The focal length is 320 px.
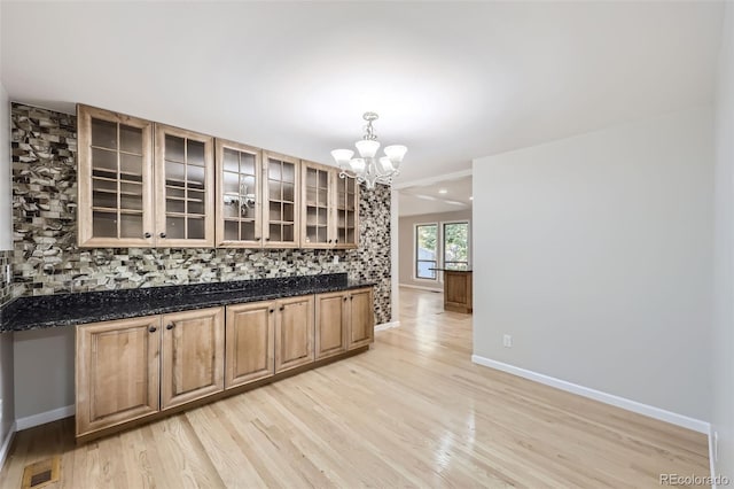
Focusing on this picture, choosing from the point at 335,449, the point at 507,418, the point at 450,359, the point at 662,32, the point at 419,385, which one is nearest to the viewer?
the point at 662,32

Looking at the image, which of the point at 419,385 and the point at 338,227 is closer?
the point at 419,385

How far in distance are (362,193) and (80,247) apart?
10.7ft

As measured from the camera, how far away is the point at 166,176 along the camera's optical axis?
2830 mm

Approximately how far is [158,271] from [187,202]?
0.70 m

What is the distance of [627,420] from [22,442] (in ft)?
14.7

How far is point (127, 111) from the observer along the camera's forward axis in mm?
2523

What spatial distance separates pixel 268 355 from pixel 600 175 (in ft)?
11.5

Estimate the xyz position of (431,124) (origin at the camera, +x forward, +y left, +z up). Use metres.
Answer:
(2.72, -0.55, 1.02)

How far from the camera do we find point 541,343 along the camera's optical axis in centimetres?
327

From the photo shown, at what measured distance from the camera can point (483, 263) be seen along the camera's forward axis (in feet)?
12.4

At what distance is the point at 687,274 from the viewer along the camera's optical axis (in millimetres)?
2469

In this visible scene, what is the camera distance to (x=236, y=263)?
3.54m

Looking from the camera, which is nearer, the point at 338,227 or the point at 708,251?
the point at 708,251

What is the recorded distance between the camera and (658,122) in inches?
101

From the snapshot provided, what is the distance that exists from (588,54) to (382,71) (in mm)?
1134

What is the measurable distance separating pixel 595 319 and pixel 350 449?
242 cm

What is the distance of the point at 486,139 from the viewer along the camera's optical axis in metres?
3.12

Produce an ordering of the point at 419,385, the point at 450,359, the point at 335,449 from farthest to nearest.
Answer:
1. the point at 450,359
2. the point at 419,385
3. the point at 335,449

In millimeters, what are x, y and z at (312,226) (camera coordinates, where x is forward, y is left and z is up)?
(3971, 675, 220)

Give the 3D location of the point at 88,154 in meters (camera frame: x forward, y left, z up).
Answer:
(2.43, 2.11, 0.68)

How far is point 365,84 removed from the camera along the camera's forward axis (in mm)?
2066

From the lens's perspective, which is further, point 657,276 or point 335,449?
point 657,276
